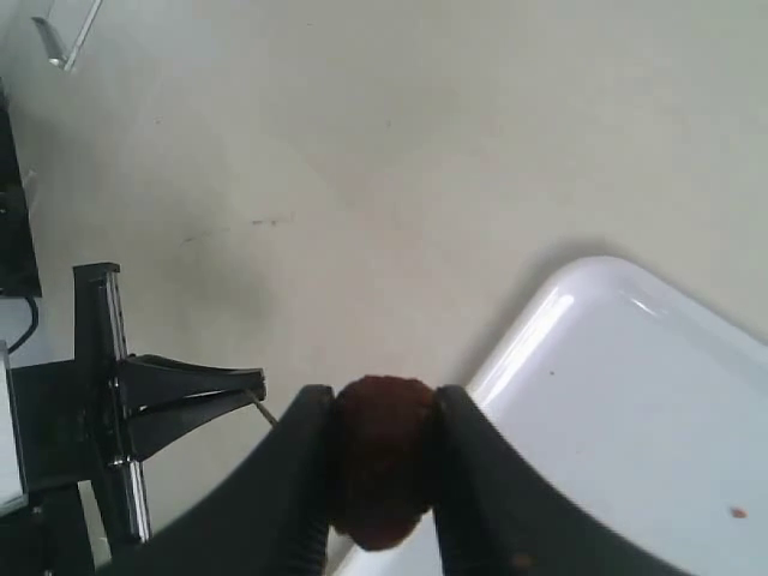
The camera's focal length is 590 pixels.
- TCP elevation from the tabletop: 6.5 inches
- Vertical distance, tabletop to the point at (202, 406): 4.2 inches
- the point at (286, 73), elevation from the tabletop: 0.0 inches
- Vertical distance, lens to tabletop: 10.1 inches
